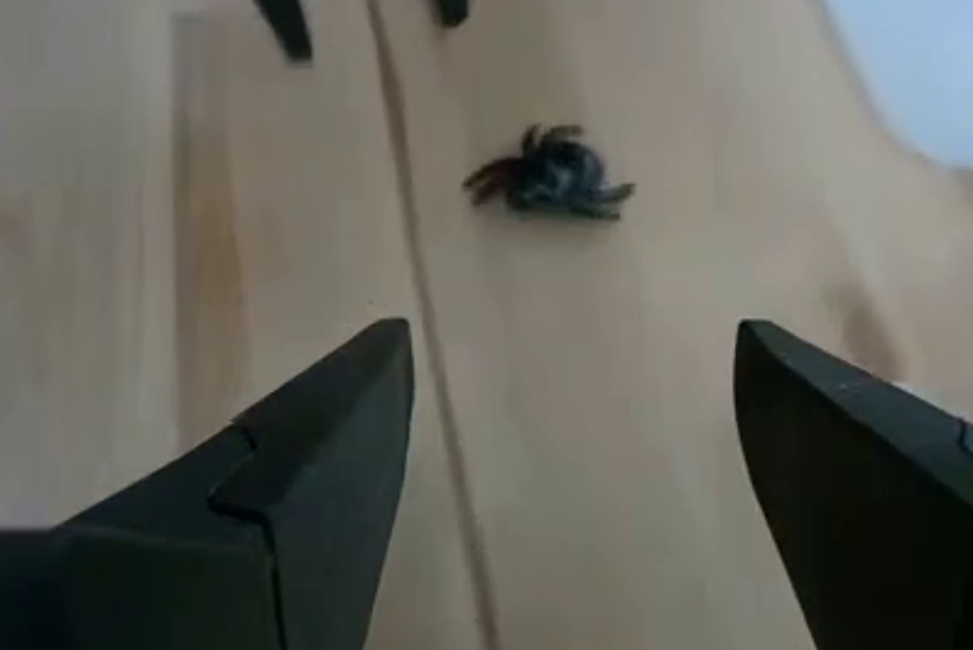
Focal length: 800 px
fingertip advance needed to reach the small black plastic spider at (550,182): 2 inches.
